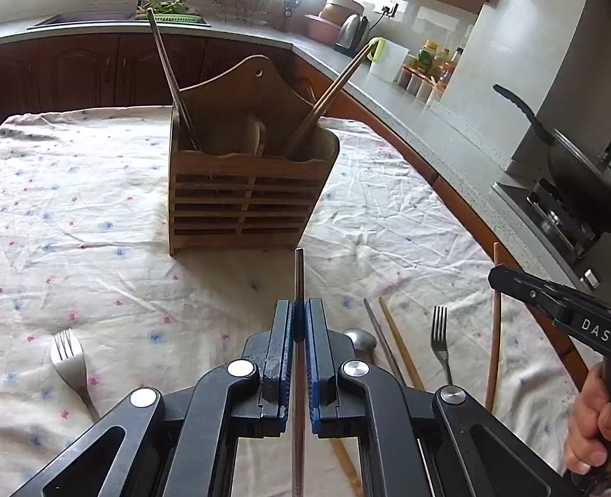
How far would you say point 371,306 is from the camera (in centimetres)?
33.5

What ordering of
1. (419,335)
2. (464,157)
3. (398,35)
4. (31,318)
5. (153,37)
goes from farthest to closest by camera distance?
(398,35)
(153,37)
(464,157)
(419,335)
(31,318)

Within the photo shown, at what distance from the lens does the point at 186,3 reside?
3.463 feet

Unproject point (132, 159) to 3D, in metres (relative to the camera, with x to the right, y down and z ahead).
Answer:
(-0.237, -0.119, 0.373)

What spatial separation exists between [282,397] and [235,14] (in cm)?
171.8

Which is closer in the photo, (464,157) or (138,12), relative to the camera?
(464,157)

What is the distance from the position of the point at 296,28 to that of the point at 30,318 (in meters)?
1.79

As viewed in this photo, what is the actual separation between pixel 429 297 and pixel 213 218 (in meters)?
0.27

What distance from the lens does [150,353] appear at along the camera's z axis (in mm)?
221

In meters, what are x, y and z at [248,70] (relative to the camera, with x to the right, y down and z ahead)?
(-0.051, -0.160, 0.250)

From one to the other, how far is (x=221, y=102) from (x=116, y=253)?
17.8cm

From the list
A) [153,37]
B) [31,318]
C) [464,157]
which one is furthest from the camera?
[153,37]

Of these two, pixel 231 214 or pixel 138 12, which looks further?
pixel 138 12

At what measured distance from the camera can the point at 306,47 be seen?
3.680 ft

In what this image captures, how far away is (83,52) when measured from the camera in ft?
2.61

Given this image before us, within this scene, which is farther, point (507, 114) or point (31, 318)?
point (507, 114)

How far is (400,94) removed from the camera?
96.3 centimetres

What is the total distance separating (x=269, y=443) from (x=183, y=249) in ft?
0.66

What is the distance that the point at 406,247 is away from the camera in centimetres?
43.2

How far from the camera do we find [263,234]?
324 mm

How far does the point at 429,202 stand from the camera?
54.6 centimetres

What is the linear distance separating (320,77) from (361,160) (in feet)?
1.90

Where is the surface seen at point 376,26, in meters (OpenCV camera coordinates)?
(0.410, -1.219, 1.405)
